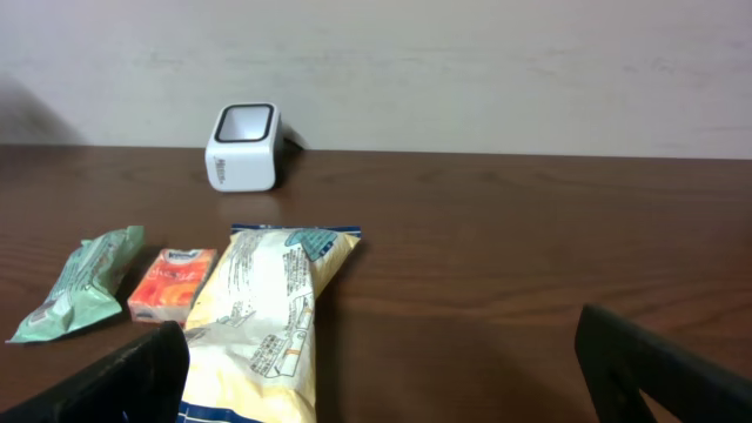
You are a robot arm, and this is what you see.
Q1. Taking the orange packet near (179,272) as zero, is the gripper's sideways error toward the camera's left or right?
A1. Right

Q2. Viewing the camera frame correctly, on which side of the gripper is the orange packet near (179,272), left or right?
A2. Left

